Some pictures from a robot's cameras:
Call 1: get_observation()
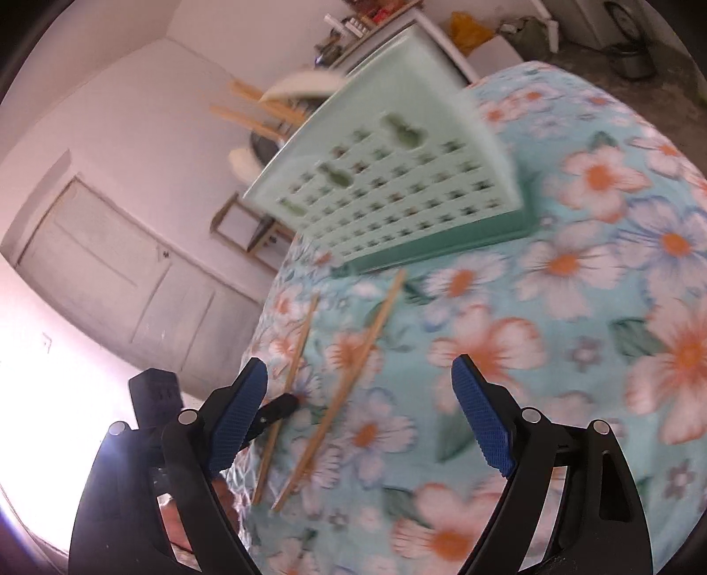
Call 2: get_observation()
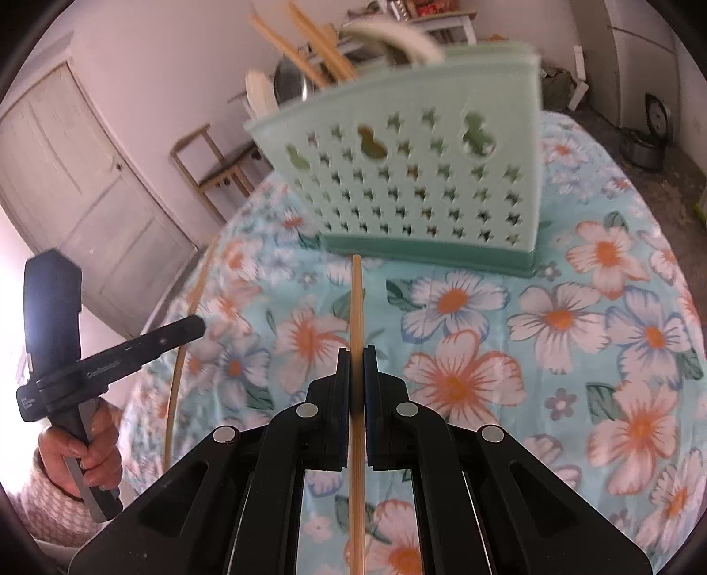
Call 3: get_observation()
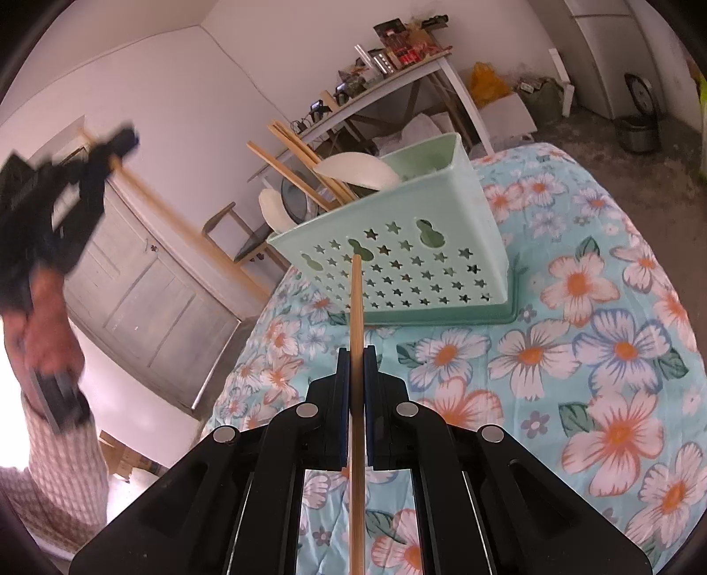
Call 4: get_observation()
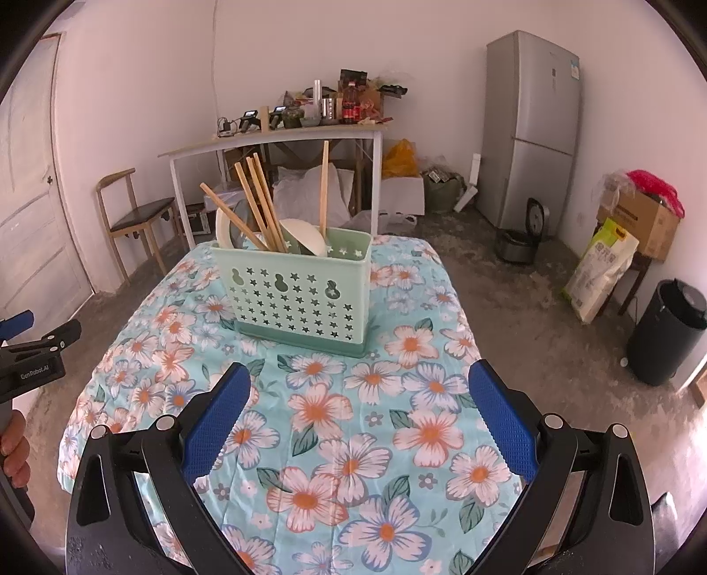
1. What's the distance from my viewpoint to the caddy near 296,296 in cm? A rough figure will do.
29
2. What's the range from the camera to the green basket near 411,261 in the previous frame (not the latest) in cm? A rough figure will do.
19
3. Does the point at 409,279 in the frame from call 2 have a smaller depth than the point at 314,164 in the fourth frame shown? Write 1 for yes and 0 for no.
1
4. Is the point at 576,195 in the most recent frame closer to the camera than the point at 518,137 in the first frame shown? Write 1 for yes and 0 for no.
0
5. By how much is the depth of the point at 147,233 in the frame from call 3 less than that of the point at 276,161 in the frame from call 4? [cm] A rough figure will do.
63
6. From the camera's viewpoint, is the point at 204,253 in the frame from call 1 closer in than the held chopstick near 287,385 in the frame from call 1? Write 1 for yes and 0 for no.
0
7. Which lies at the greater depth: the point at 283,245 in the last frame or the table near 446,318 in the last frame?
table near 446,318 in the last frame
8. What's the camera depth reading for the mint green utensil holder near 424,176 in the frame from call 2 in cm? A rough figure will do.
14
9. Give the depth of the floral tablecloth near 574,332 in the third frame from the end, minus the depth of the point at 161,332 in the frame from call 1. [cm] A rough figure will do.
-126
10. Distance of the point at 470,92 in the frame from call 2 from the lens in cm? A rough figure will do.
9
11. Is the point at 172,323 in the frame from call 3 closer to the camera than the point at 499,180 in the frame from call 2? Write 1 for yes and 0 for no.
0
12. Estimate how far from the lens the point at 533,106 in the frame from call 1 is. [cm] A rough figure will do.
18
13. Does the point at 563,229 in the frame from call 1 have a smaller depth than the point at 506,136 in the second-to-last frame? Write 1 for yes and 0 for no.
1
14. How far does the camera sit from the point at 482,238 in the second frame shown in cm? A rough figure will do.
16
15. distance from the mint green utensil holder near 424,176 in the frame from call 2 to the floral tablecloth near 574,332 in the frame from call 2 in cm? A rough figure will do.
13
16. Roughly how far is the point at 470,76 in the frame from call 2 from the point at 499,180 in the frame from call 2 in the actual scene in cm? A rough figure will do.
6
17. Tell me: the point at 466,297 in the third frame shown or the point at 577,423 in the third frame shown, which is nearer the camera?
point at 577,423 in the third frame shown
